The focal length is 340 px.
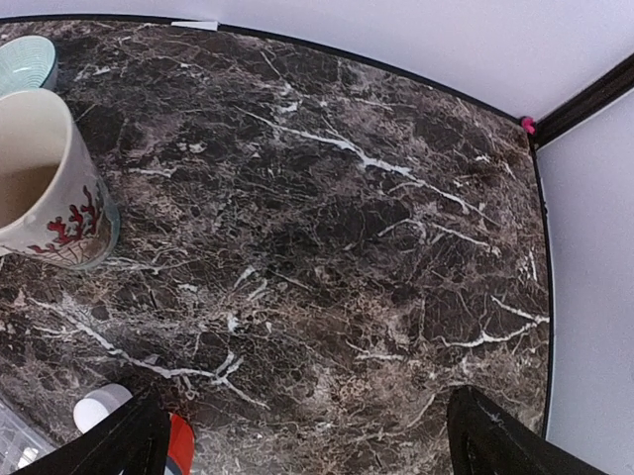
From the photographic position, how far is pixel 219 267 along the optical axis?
0.280 meters

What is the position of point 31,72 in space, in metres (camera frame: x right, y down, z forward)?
(-0.291, -0.175, 0.245)

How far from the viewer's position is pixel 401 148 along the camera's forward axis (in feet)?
1.187

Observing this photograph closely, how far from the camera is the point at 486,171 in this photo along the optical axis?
0.391 metres

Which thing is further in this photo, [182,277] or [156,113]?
[156,113]

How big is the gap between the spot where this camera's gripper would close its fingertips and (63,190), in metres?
0.156

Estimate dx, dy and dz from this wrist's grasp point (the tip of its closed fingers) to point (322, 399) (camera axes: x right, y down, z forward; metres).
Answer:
(0.012, 0.087, 0.177)

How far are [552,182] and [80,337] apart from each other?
26.06 inches

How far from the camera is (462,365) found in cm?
31.1

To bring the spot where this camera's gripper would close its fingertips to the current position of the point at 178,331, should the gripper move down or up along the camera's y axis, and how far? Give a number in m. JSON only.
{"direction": "down", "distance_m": 0.024}

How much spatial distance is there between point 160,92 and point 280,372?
11.70 inches

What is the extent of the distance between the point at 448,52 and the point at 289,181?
0.293 meters

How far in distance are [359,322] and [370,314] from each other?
1.4 centimetres

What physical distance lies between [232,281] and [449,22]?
1.273 ft

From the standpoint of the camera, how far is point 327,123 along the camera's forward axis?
1.135 feet

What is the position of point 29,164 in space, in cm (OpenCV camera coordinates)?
(-19.9, -5.3, 18.2)

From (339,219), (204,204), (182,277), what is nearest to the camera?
(182,277)

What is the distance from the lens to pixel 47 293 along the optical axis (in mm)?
234

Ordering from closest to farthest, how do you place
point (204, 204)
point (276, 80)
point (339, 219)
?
point (204, 204) → point (339, 219) → point (276, 80)

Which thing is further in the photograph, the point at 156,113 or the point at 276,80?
the point at 276,80

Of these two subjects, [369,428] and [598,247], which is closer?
[369,428]

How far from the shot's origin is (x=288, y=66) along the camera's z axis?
35.5 centimetres

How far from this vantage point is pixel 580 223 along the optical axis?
0.400m

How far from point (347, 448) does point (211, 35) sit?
0.463m

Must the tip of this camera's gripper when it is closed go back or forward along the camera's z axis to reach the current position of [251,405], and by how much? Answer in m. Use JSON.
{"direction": "forward", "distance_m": 0.162}

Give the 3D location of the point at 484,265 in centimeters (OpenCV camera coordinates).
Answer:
(20.2, 3.1, 35.1)

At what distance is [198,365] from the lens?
0.834ft
